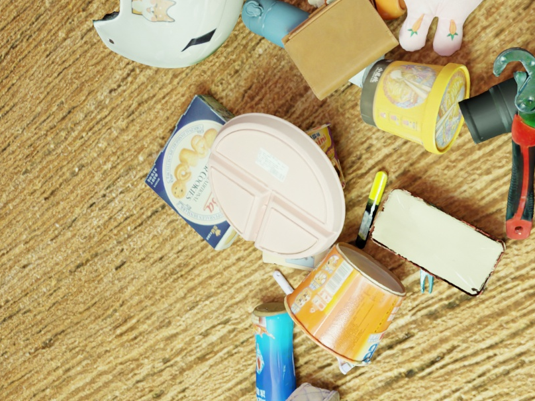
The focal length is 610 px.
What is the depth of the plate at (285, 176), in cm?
85.7
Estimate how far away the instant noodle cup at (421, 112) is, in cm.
81.0
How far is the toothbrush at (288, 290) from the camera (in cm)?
94.1
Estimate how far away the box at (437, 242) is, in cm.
81.9
